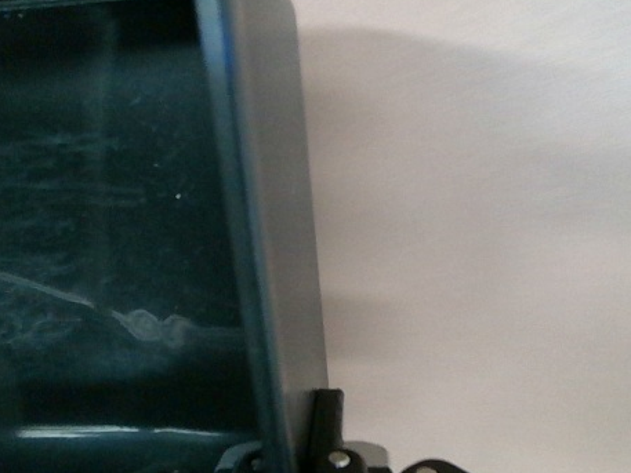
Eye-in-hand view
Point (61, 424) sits 22 cm from the camera.
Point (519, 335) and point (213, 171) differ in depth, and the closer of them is point (213, 171).
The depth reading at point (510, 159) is 20 cm.
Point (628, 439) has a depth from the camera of 23 cm.
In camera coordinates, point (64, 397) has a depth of 22 cm.
